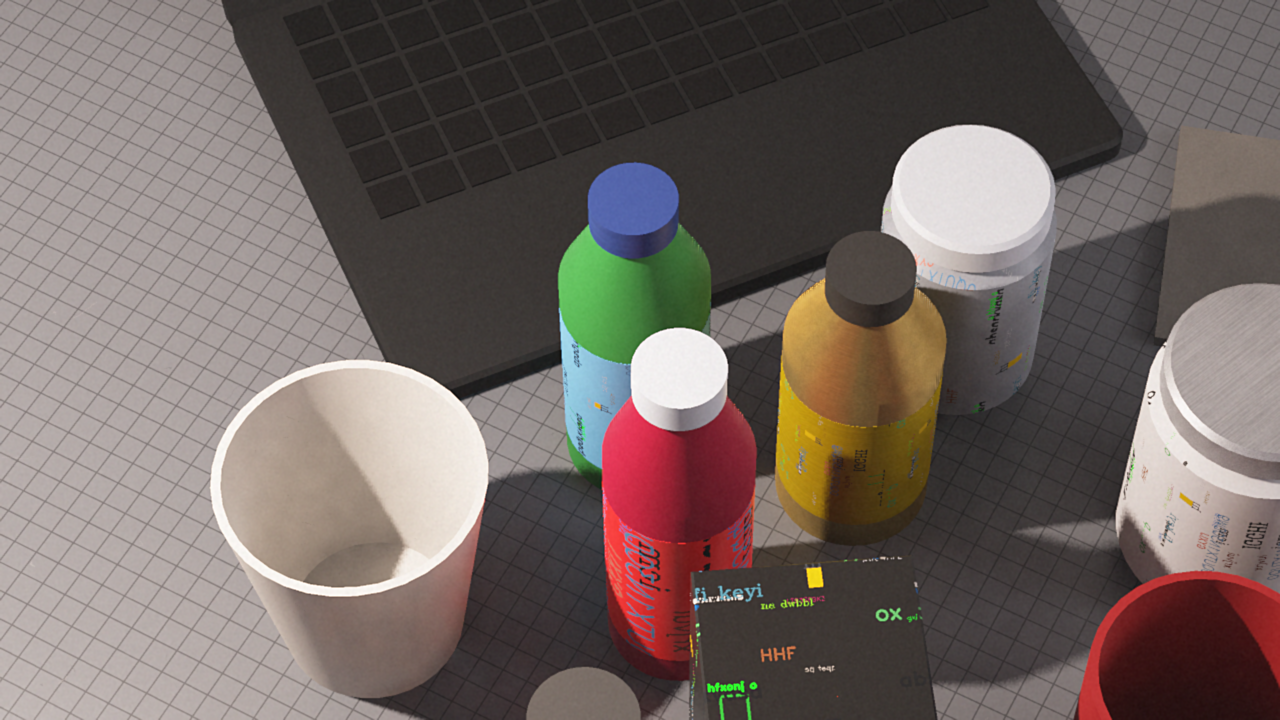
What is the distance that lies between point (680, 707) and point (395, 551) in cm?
11.9

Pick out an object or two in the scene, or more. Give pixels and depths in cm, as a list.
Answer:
- bottle (623, 298): 98.4 cm

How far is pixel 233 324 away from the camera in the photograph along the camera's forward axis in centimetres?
112.2

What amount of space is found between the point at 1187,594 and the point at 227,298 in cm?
39.5

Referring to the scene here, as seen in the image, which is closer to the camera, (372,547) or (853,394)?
(853,394)

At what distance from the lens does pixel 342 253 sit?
1126mm

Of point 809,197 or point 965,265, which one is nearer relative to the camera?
point 965,265

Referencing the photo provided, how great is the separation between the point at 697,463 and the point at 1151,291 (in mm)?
271

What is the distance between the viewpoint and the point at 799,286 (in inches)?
44.46

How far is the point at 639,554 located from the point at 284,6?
33.9cm

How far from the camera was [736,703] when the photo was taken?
35.10 inches

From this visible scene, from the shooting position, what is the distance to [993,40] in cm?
118.2

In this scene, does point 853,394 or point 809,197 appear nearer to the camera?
point 853,394

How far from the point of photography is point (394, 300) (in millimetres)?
1113

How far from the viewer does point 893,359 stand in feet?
3.220

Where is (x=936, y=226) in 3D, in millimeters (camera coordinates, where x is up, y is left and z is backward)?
(46, -102, -1013)

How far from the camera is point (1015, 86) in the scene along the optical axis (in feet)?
3.833

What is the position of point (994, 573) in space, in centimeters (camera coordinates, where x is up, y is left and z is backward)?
(-7.7, -12.8, -105.8)
